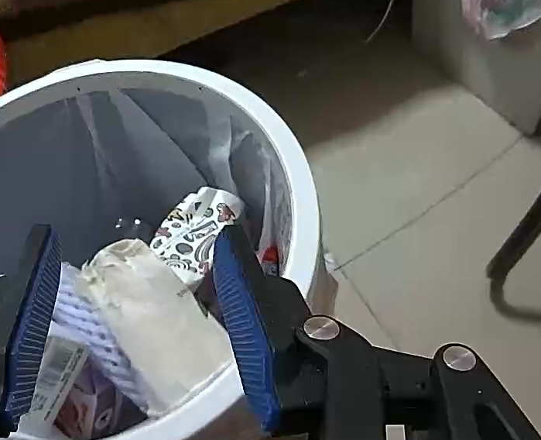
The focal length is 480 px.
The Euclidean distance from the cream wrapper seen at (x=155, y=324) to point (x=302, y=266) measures 70 mm.
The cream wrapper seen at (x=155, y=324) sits 204 mm from the camera.
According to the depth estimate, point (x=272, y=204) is 256 mm from the camera.
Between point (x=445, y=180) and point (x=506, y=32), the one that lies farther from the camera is point (x=445, y=180).
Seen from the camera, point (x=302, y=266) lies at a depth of 187 mm.
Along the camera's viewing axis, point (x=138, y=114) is 286 mm out.
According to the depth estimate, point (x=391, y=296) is 715 mm from the camera.
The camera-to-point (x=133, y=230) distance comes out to 322 mm.
